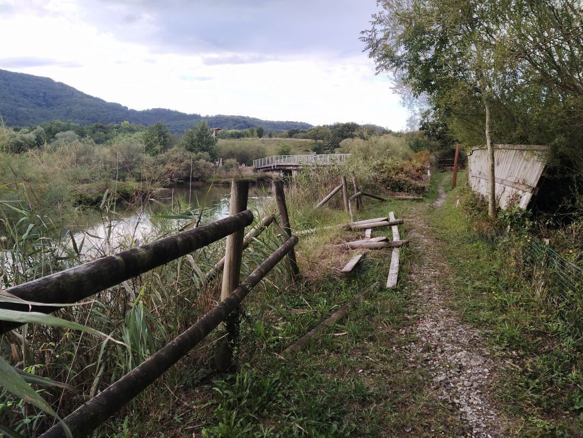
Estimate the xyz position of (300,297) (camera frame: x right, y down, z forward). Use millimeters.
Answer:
(117, 1028, 4383)

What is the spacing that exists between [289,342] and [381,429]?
3.96ft

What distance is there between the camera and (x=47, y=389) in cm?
245

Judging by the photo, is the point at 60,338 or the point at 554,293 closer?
the point at 60,338

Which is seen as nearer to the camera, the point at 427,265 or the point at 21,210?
the point at 21,210

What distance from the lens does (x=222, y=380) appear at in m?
2.72

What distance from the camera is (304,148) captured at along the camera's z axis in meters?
67.8

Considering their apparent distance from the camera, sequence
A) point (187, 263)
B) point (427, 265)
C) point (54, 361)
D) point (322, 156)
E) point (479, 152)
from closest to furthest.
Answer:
point (54, 361) < point (187, 263) < point (427, 265) < point (479, 152) < point (322, 156)

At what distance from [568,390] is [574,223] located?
3.41 m

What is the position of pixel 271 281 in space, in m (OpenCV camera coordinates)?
(-0.27, 0.85, 4.54)

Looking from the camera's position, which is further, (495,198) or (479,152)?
(479,152)

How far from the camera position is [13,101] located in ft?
116

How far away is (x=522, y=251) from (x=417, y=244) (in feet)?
7.20

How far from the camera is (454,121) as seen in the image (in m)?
9.10

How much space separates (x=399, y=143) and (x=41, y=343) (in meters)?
26.9

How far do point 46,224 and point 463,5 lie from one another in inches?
309

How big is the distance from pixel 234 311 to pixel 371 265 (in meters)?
3.34

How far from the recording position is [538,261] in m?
4.53

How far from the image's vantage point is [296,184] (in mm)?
12383

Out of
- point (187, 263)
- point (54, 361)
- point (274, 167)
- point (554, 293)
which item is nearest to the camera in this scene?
point (54, 361)

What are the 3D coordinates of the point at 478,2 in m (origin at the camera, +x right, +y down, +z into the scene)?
(3.63, -4.21, 6.52)

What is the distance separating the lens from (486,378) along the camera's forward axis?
304cm

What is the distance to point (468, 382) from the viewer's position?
300 centimetres
